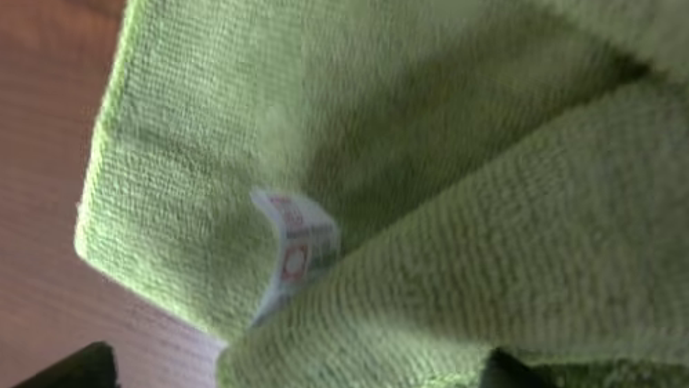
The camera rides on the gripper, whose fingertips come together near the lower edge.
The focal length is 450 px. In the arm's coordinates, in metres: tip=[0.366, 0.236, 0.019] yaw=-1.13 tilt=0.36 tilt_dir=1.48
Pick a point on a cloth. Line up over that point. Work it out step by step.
Cloth: pixel (453, 138)
Going straight down, the gripper lands at: (299, 378)
Gap right in the picture ~ 0.028 m
Gap up in the picture ~ 0.050 m
Picture right, in the arm's axes = (cos(yaw), sin(yaw)) = (cos(-1.13), sin(-1.13)) = (0.427, -0.904)
Picture up, in the arm's axes = (-sin(yaw), cos(yaw)) = (0.904, 0.427)
Move = gap right * picture right + gap up * picture up = 0.028 * (0.427, -0.904) + 0.050 * (0.904, 0.427) = (0.057, -0.004) m
Target = tip + move = (0.366, 0.236) + (0.057, -0.004) = (0.423, 0.232) m
Length of the move = sqrt(0.057**2 + (-0.004)**2) = 0.057 m
Already lined up (within 0.02 m)? 0.057 >= 0.02, so no
